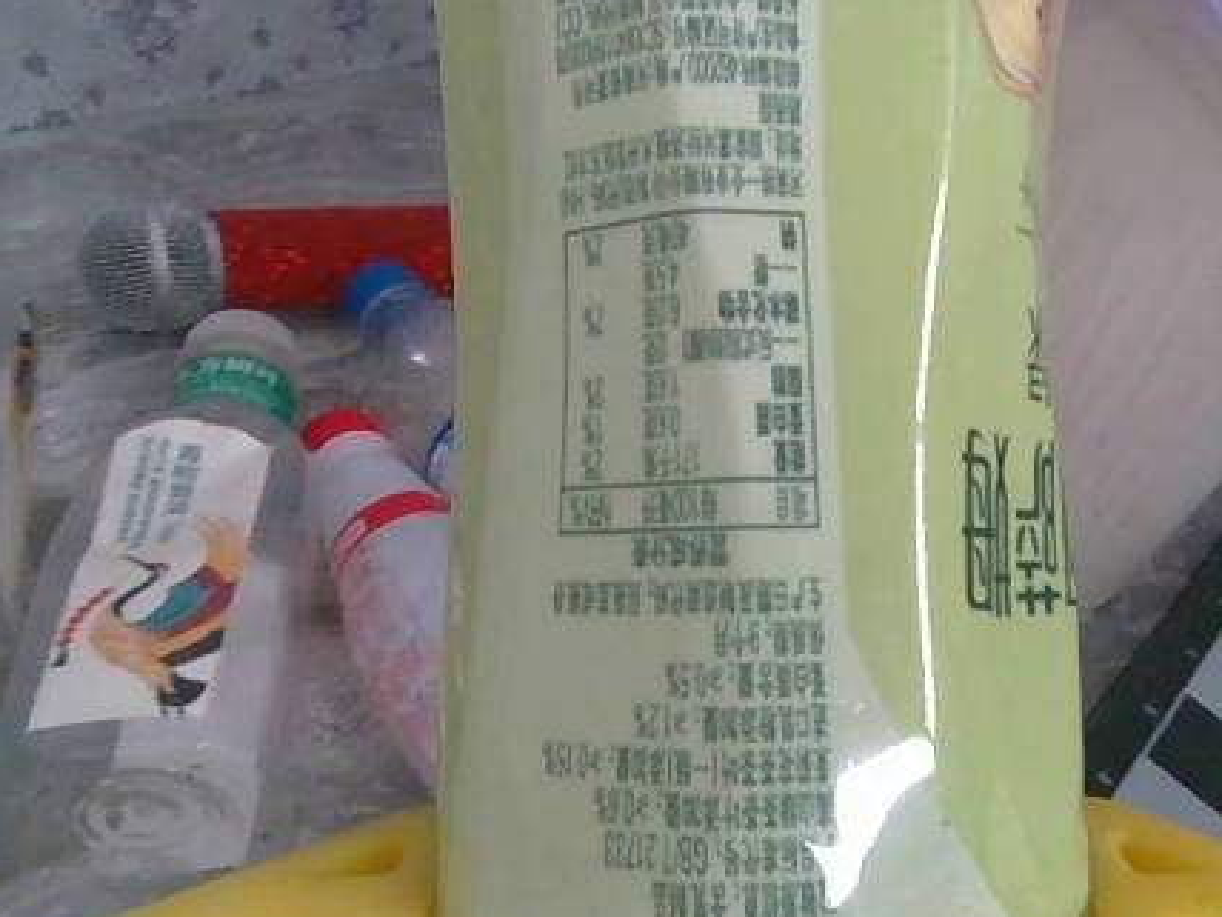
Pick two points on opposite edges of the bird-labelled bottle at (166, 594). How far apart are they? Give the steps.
Physical size: about 6.7 cm
Edge pixels: (44, 564), (290, 626)
Apparent size = sqrt((290 - 44)^2 + (626 - 564)^2) = 254 px
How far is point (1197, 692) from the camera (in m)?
0.393
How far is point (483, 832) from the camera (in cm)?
7.1
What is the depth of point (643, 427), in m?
0.070
